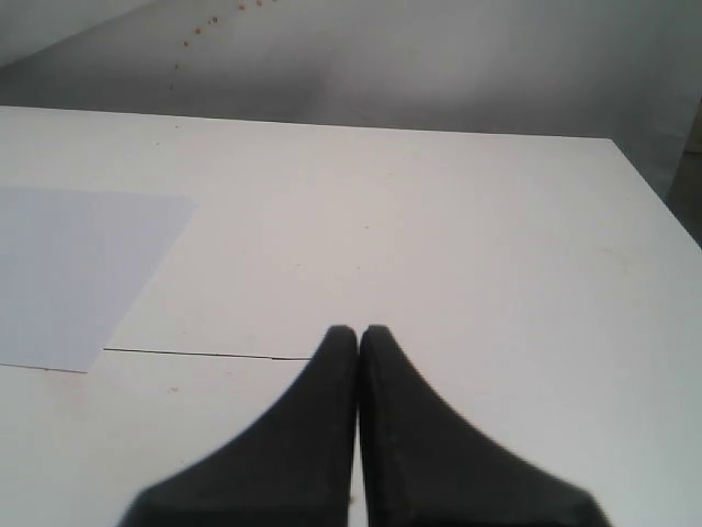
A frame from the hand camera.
**Question:** How far is it from the paper at pixel x=77, y=270 over to the surface at x=335, y=53?
A) 414 mm
B) 258 mm
**Answer:** A)

**Question:** Depth to the surface at x=636, y=475, please.
A) 499 mm
B) 168 mm
C) 290 mm
**Answer:** C)

**Question:** distance camera the paper at pixel x=77, y=270
A) 890 mm
B) 416 mm
C) 1907 mm
**Answer:** B)

**Question:** how far away is the surface at x=341, y=505 from the camera in this shot
A) 54 mm
B) 90 mm
C) 149 mm
D) 32 mm
**Answer:** A)

**Question:** Tell me how far into the scene the surface at x=570, y=253 sits, measured from the camera.
A) 457 mm
B) 1350 mm
C) 786 mm
**Answer:** A)

**Question:** Report the depth value at the surface at x=215, y=82.
A) 399 mm
B) 717 mm
C) 1286 mm
D) 2307 mm
**Answer:** B)

**Question:** I'd like to know the distance between the surface at x=570, y=253 and the surface at x=215, y=82.
A) 176 mm
B) 105 mm
C) 497 mm
D) 296 mm
**Answer:** C)

